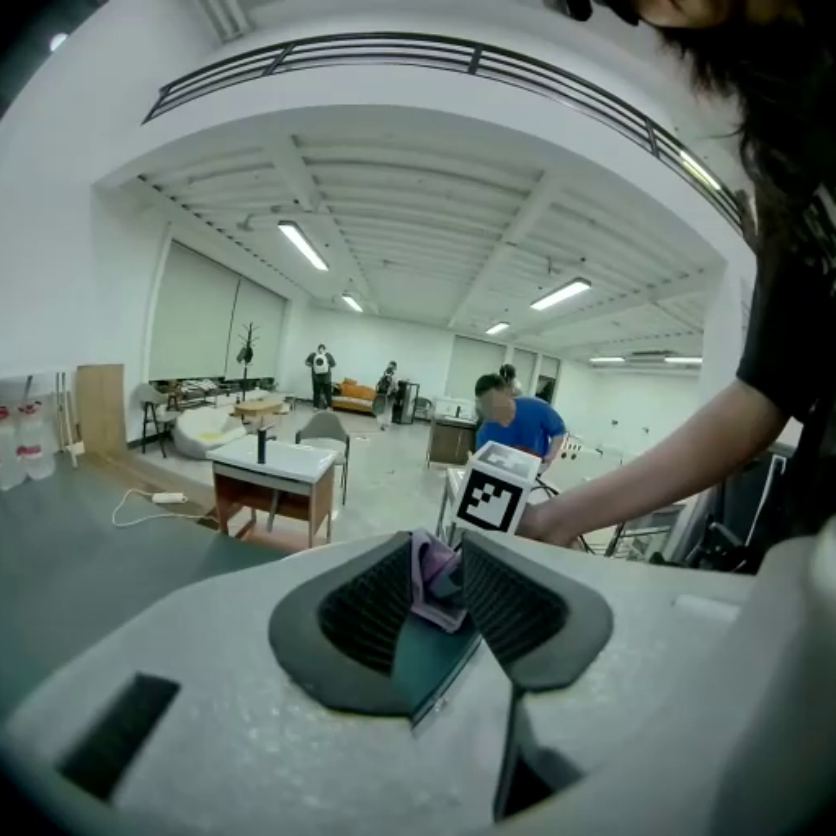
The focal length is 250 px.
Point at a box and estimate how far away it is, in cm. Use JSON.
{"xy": [498, 480], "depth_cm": 21.9}
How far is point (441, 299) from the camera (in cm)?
450.4
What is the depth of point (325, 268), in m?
2.960
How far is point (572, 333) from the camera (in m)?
4.633
